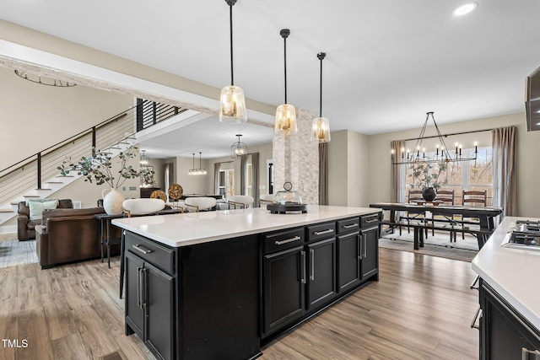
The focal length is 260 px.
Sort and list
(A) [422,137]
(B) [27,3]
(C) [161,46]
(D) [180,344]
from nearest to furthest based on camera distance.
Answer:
1. (D) [180,344]
2. (B) [27,3]
3. (C) [161,46]
4. (A) [422,137]

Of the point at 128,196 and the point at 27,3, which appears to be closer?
the point at 27,3

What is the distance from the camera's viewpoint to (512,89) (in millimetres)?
4258

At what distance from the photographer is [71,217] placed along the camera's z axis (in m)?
3.96

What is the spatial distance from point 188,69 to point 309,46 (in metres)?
1.67

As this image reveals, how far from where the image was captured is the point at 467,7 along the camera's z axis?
7.58 feet

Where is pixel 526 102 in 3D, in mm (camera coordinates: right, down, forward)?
(1738, -525, 1792)

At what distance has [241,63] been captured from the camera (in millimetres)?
3459

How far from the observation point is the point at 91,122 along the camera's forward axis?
26.4ft

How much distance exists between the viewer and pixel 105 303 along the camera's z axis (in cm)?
263

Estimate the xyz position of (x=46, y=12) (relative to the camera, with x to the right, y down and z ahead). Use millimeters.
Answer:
(-2039, -1534, 2420)

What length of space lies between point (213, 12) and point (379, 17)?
60.7 inches

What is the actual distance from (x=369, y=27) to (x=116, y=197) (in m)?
4.02

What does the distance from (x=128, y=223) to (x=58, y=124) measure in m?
7.60

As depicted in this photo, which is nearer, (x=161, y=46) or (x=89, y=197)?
(x=161, y=46)

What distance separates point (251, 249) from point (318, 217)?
0.86 meters

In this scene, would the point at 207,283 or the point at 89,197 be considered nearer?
the point at 207,283

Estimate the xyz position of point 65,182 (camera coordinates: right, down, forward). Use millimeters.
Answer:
(-5355, 66, 6934)

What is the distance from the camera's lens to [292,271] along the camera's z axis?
2074 mm

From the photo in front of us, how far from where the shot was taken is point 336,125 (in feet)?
22.4

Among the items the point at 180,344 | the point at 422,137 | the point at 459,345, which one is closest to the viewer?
the point at 180,344

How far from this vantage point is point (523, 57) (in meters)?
3.21

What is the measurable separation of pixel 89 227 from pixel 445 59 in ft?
18.2
